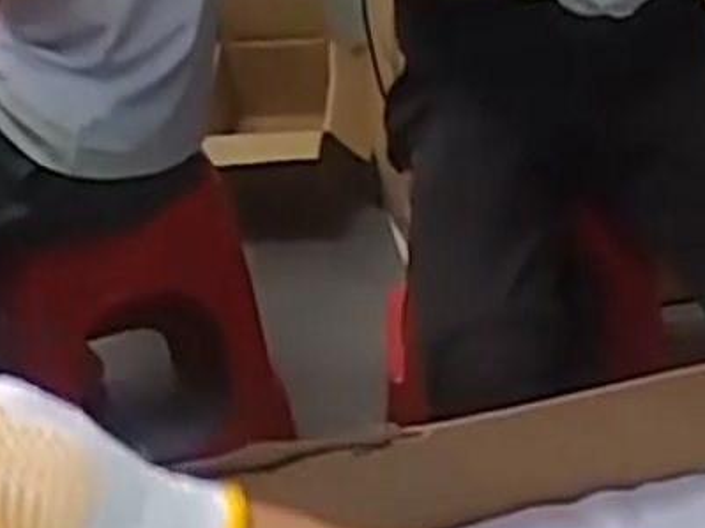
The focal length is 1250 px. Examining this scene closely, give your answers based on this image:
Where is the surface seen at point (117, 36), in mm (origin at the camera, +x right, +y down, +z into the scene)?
(-230, -222, 1254)

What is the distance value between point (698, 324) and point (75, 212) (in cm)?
109.7

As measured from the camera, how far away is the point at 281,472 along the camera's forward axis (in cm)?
107.4

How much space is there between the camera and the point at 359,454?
1077mm

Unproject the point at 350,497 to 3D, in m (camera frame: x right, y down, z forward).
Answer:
(-0.001, 0.210, 1.114)

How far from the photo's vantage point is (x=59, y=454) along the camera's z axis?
39.8cm

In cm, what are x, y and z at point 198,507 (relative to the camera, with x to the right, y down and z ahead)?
(-5.3, 8.5, 43.2)

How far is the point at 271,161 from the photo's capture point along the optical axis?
2.26m

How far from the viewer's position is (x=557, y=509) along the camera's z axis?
3.892ft

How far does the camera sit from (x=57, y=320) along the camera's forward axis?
1.57 metres

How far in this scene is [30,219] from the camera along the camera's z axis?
1.36 meters

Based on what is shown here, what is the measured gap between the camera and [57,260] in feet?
4.80

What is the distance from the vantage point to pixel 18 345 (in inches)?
62.47
